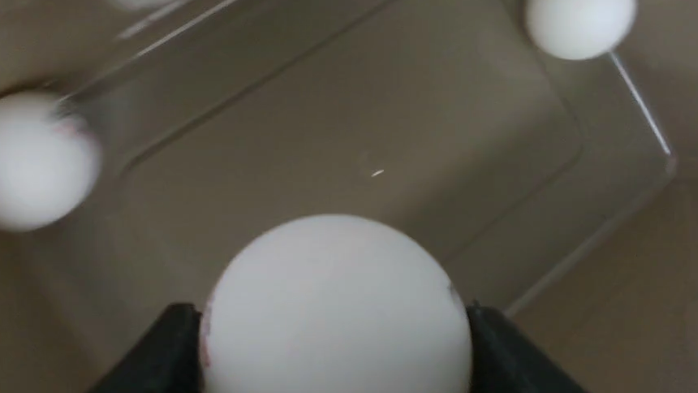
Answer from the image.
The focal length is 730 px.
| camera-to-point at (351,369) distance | 9.9 centimetres |
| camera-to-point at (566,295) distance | 30.1 centimetres |
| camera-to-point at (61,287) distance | 23.7 centimetres |
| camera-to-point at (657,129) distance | 34.0 centimetres |
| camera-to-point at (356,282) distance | 10.3 centimetres |
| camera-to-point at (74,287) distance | 23.7 centimetres |
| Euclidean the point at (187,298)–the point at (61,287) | 4.1 centimetres |
